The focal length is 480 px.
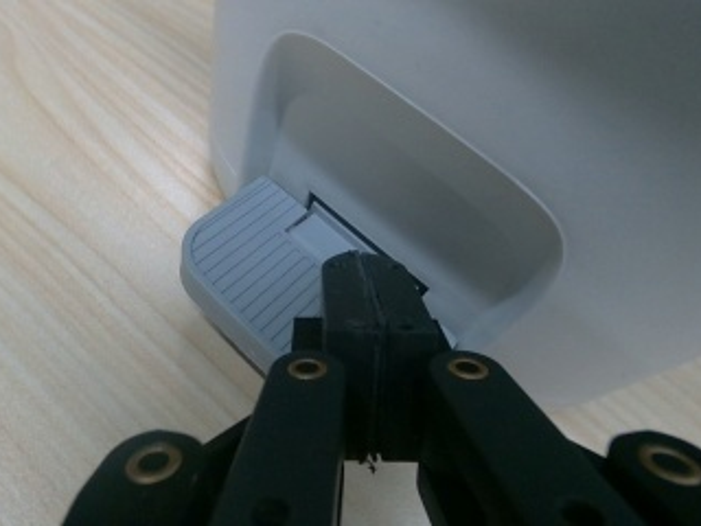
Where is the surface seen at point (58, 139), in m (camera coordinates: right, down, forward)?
(-0.097, -0.041, 0.151)

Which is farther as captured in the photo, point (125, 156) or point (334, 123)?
point (125, 156)

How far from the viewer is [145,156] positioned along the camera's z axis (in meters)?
0.158

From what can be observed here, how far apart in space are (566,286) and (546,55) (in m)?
0.040

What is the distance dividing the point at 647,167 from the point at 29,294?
5.42 inches

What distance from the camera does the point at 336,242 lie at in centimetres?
11.2

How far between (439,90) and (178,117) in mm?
126

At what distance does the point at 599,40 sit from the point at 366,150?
0.048 m

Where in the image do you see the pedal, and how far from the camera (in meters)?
(250,270), 0.100 meters

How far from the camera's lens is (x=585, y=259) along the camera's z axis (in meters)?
0.083

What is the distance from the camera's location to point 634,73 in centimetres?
6.3

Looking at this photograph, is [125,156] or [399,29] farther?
[125,156]

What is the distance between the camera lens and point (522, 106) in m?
0.073

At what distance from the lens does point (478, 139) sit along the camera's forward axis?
7.9 centimetres

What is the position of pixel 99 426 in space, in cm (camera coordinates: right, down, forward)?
(-5.9, 3.9, 10.8)

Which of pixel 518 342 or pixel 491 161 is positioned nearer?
pixel 491 161

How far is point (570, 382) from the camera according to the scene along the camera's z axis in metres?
0.114

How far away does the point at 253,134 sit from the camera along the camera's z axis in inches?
4.65
